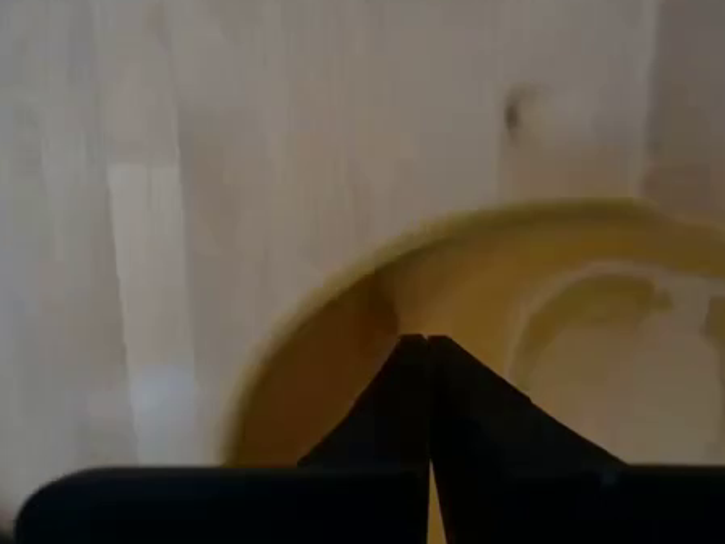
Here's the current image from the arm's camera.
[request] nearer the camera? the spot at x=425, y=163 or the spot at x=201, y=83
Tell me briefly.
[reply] The spot at x=425, y=163, I think.
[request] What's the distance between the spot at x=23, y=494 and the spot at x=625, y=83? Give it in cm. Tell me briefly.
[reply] Roughly 37.6 centimeters.
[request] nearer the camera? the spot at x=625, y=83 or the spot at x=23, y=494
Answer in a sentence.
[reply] The spot at x=625, y=83 is the nearer one.
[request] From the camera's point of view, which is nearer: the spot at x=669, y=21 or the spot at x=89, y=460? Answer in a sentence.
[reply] That's the spot at x=669, y=21.
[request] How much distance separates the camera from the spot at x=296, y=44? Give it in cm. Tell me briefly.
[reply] 19.7 centimeters, roughly.
